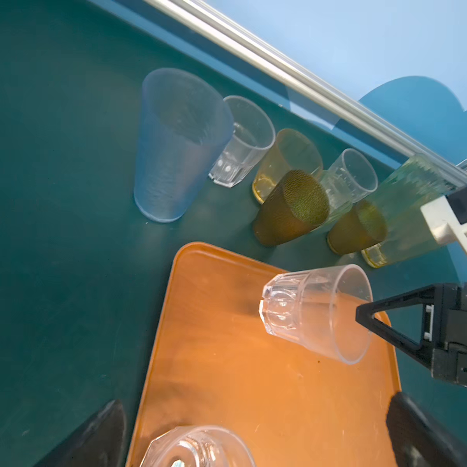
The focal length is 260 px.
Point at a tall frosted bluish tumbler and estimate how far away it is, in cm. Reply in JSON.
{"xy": [167, 158], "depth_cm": 23.1}
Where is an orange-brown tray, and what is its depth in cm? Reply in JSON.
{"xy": [302, 406], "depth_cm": 32.6}
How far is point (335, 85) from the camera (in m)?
0.56
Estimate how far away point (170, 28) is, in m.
0.45
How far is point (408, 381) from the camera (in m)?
0.44
